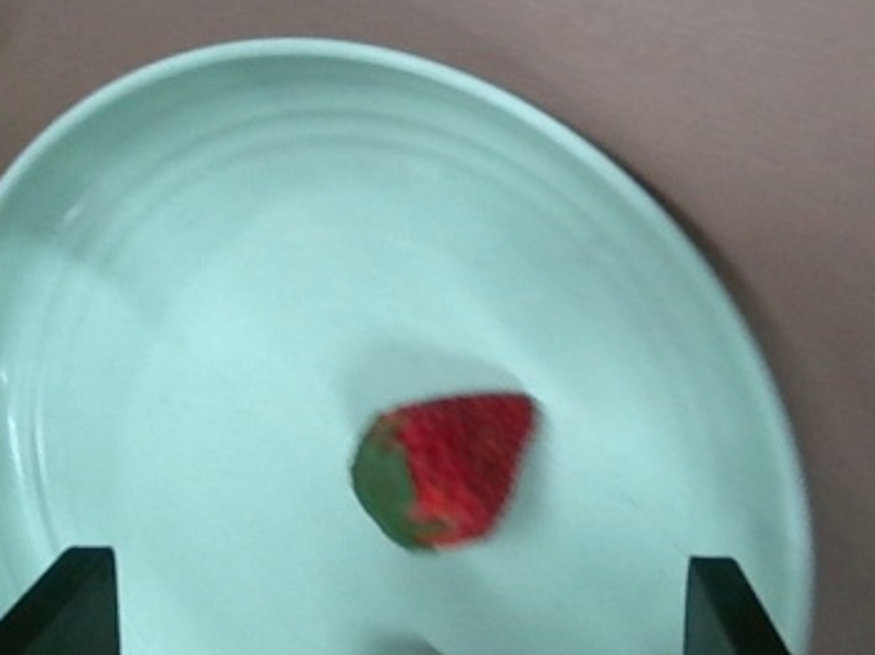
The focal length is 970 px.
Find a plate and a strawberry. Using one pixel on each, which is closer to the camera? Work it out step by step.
Plate: at (275, 240), depth ≈ 21.5 cm
Strawberry: at (437, 464), depth ≈ 18.4 cm
Compare the depths: 18.4 < 21.5
Answer: strawberry
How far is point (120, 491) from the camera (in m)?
0.236
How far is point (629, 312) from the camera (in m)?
0.190
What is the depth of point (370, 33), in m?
0.207
